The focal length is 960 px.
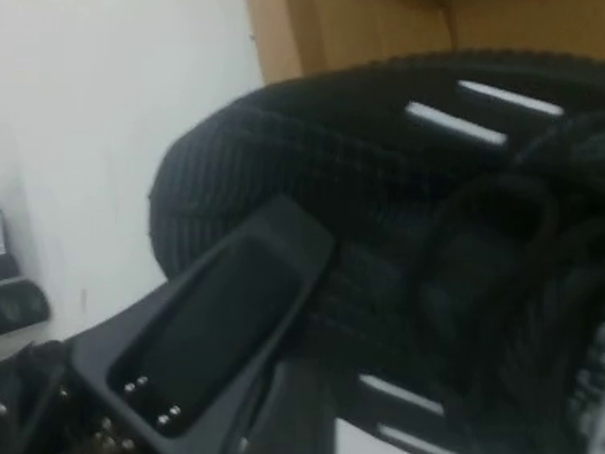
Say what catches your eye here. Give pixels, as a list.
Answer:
- shoe [527, 255]

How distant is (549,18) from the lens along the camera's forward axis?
1.493ft

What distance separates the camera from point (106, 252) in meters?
0.771

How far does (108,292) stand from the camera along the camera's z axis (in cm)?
75.9

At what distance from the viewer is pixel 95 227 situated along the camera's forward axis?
30.90 inches

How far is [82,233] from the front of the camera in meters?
0.796

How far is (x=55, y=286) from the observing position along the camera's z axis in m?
0.832

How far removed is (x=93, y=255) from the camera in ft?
2.550
